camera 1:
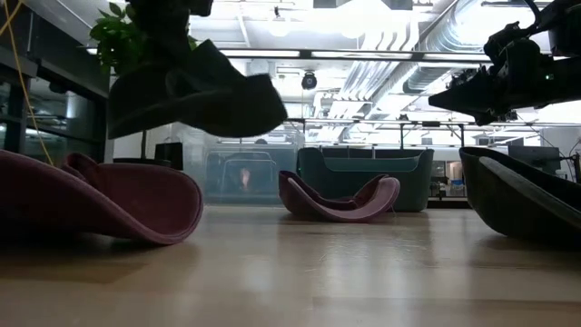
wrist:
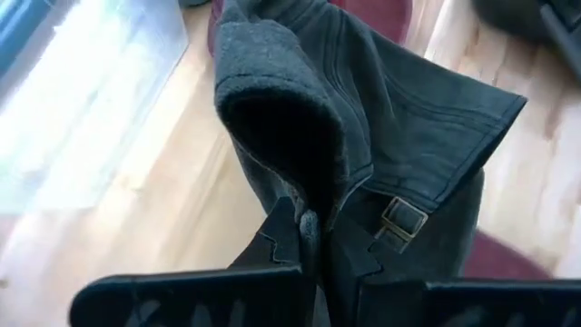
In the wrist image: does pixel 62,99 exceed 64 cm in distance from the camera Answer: No
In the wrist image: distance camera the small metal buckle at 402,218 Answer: Roughly 17 cm from the viewpoint.
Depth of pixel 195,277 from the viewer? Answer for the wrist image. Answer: Looks like 4 cm.
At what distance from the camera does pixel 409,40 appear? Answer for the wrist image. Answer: 35 cm from the camera.
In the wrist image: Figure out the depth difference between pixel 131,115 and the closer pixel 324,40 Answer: About 14 cm further away.
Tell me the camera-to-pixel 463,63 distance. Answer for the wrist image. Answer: Roughly 35 cm.
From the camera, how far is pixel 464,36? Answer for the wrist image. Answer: 36 cm from the camera.
